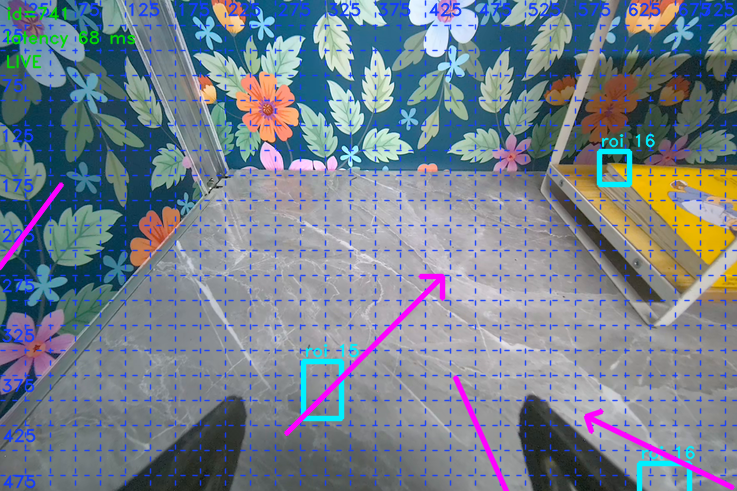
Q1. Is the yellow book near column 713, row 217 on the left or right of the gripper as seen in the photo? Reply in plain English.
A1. I'd say right.

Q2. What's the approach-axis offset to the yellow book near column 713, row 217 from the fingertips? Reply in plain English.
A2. Roughly 16.0 centimetres ahead of the tips.

